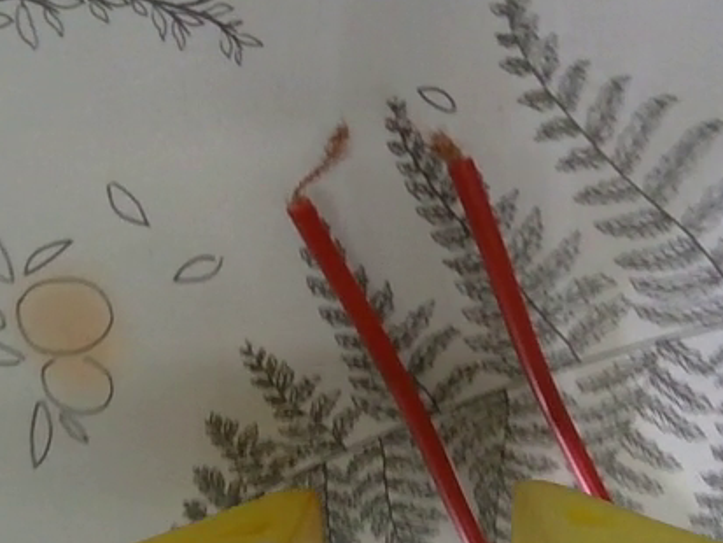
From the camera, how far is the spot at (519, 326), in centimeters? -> Somewhere near 9.4 centimeters.
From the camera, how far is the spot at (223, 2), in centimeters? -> Somewhere near 8.5 centimeters.
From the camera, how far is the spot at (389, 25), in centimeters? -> Somewhere near 8.5 centimeters.
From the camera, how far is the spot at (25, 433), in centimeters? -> Somewhere near 10.0 centimeters.
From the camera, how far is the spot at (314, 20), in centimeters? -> Somewhere near 8.5 centimeters.
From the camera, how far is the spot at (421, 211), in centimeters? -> Somewhere near 9.1 centimeters.
